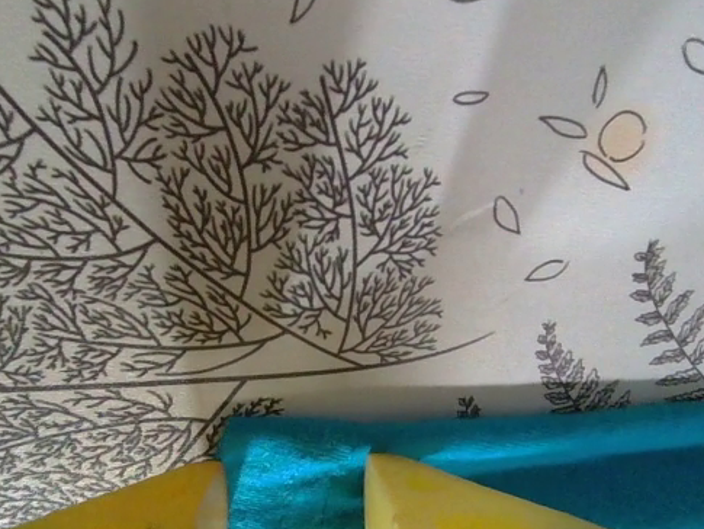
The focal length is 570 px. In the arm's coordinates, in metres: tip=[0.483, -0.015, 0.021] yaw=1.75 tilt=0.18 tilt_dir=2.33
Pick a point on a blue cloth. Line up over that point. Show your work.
Blue cloth: at (651, 473)
Going straight down, the gripper lands at: (294, 485)
Gap right in the picture ≈ 0.066 m
Gap up in the picture ≈ -0.006 m (measured parallel to the ground, though from here the point appears above the landing spot)
Picture right, in the arm's axes = (cos(yaw), sin(yaw)) = (cos(1.75), sin(1.75)) = (-0.178, 0.984)
Picture up, in the arm's axes = (-sin(yaw), cos(yaw)) = (-0.984, -0.178)
Move = gap right * picture right + gap up * picture up = 0.066 * (-0.178, 0.984) + (-0.006) * (-0.984, -0.178) = (-0.006, 0.066) m
New position = tip + move = (0.483, -0.015) + (-0.006, 0.066) = (0.477, 0.051) m
Length of the move = sqrt((-0.006)^2 + 0.066^2) = 0.066 m
Lined up before moving (within 0.02 m)? 0.066 >= 0.02, so no
